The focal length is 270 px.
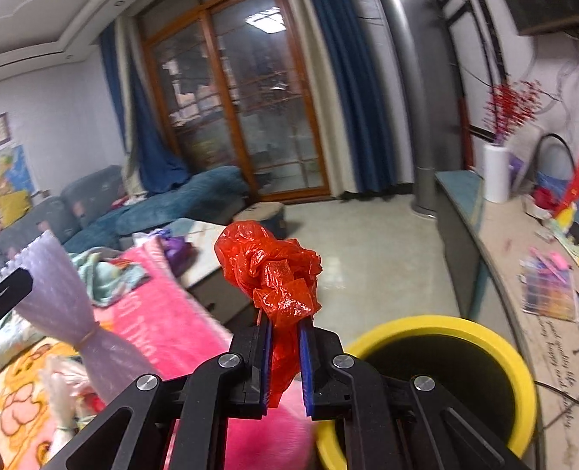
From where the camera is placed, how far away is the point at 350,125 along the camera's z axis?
1.751 meters

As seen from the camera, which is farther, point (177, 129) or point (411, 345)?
point (177, 129)

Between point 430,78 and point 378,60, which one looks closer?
point 430,78

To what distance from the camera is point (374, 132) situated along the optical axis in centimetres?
176.8

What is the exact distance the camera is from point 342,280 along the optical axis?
1.287 metres

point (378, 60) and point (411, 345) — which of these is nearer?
point (411, 345)

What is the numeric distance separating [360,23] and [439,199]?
1.429m

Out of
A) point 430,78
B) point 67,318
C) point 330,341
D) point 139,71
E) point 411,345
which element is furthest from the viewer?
point 139,71

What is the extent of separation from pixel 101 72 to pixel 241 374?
3.866 meters

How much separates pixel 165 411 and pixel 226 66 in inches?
107.22

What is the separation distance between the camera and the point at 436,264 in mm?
1184

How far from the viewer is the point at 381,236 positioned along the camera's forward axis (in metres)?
1.558

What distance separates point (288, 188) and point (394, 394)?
8.513 feet

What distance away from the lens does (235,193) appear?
91.83 inches

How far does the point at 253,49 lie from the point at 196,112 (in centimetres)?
89.2

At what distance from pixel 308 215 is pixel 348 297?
104.2cm

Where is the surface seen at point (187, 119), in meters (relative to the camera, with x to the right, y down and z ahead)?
(-1.090, -1.257, 2.497)

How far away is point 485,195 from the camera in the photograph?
2.463 ft

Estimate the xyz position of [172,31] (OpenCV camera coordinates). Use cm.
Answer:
(-120.3, -216.0, 195.1)

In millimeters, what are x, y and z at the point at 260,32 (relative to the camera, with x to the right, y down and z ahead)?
(-250, -1859, 1878)

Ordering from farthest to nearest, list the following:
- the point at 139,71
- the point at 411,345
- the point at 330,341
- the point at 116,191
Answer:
the point at 116,191, the point at 139,71, the point at 411,345, the point at 330,341

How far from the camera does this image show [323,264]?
4.773ft

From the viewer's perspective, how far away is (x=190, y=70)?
2.208 meters
